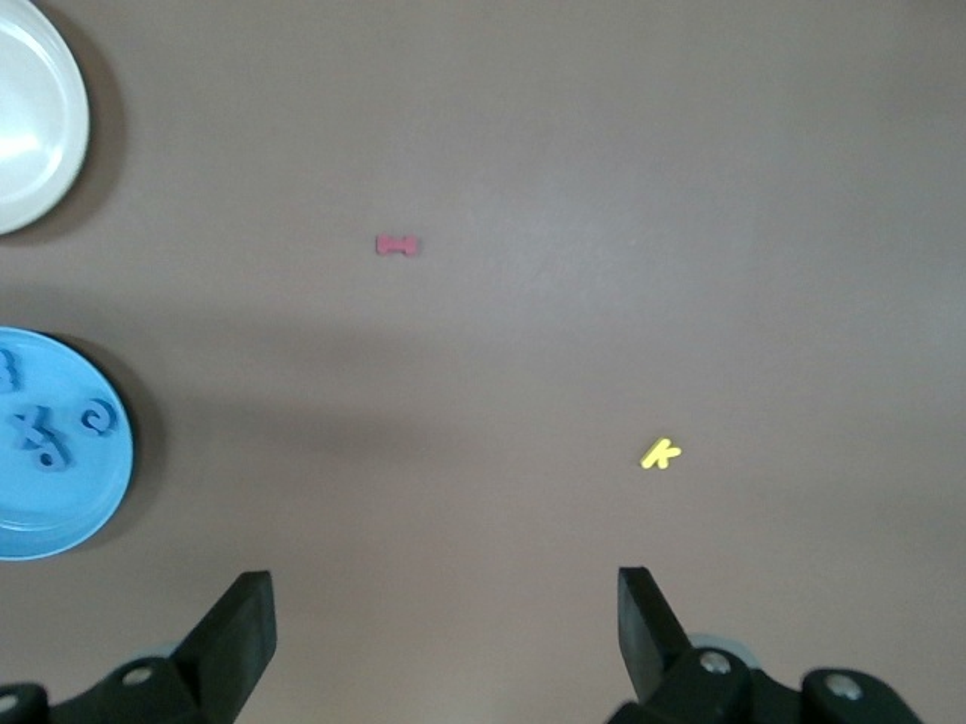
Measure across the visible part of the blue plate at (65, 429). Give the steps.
Real span ≈ 17.1 cm
Edge pixels: (67, 347), (67, 548)
Span in the image = 548 - 347 = 201 px
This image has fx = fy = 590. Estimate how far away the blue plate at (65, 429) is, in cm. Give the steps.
Depth = focal length · real span / span in the image = 590 · 17.1 / 201 = 50.2 cm
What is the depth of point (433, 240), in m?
0.502
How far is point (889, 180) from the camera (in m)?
0.518
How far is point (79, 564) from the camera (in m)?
0.525
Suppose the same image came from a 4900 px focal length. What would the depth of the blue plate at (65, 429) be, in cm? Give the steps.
Depth = focal length · real span / span in the image = 4900 · 17.1 / 201 = 416.9 cm
